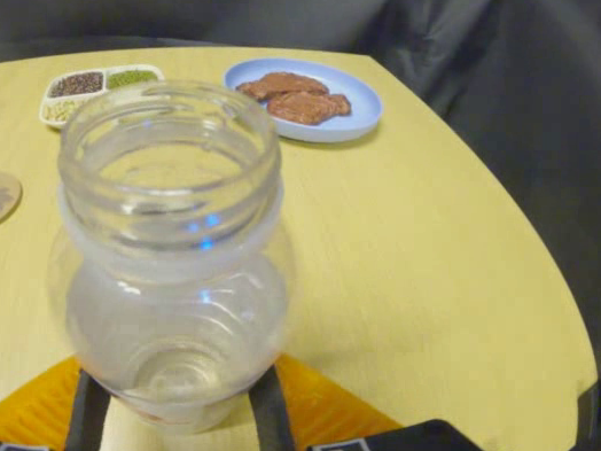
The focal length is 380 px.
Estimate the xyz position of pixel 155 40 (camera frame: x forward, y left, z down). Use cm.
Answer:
(60.5, 25.4, -41.2)

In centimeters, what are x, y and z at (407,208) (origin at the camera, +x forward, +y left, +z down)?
(33.3, -9.9, -1.6)

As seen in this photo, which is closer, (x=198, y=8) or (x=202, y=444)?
(x=202, y=444)

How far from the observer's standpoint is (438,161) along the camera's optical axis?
0.399 metres

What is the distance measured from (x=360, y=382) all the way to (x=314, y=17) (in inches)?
26.33

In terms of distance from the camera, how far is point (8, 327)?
0.179 metres

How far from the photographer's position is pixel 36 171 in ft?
0.906

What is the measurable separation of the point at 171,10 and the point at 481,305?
0.702 m

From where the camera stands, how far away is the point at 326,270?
27.2 cm

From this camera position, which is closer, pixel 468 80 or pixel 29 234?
pixel 29 234

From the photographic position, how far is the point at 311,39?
63.9 cm

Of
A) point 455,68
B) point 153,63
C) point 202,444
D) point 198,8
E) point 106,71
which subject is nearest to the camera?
point 202,444

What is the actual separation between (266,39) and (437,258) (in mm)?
569

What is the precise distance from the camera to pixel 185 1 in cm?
55.2

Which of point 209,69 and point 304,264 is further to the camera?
point 209,69

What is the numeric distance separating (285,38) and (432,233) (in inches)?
20.98

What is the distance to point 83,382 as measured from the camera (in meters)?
0.099

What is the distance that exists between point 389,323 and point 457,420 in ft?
0.324

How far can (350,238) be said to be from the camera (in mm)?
296

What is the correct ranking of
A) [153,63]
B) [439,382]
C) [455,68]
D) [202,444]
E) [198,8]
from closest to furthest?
[202,444] → [439,382] → [153,63] → [198,8] → [455,68]

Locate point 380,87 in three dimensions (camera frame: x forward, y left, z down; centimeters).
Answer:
(50.5, -12.7, -21.9)

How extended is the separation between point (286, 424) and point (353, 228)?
221 mm

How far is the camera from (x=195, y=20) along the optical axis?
58.6 centimetres
